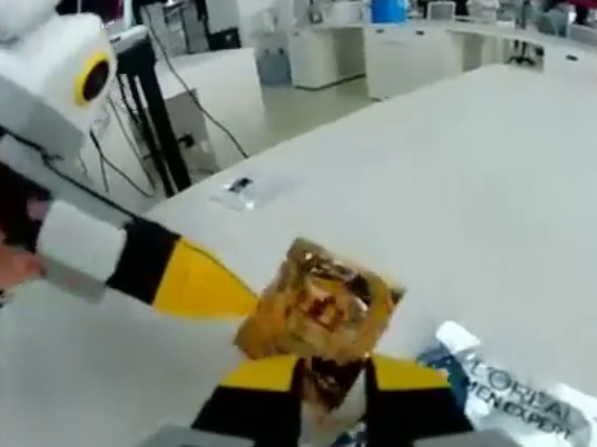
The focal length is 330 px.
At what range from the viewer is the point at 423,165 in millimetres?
401

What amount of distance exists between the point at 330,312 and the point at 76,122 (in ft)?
0.427

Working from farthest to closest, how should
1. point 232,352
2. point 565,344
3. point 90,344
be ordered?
point 90,344 > point 232,352 > point 565,344

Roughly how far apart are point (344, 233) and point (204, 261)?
0.224 m

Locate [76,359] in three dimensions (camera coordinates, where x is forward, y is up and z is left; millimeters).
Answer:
(276, -154, 254)

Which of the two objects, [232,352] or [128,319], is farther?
[128,319]

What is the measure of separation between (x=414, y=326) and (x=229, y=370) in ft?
0.487

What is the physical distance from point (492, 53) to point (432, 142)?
7.394 ft

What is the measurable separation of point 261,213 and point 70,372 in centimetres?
31.2

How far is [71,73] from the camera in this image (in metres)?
0.097

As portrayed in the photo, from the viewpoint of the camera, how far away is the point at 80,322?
12.84 inches

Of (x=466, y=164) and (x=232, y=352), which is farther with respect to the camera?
(x=466, y=164)

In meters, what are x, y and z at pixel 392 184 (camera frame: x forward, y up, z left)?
(0.386, 0.049, -0.116)

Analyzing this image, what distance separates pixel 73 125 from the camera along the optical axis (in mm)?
107

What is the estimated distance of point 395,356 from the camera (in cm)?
20.8

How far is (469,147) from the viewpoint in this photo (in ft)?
1.350

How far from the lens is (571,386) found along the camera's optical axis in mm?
134

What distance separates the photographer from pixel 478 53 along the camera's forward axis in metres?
1.994

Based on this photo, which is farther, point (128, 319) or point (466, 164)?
point (466, 164)

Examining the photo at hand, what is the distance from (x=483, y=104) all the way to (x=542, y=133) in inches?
6.66

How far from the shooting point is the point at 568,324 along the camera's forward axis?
0.170 meters

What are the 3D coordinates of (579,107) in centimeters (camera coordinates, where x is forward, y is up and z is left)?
(43.6, 23.6, -56.2)

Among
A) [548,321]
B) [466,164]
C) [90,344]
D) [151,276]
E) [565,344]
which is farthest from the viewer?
[466,164]
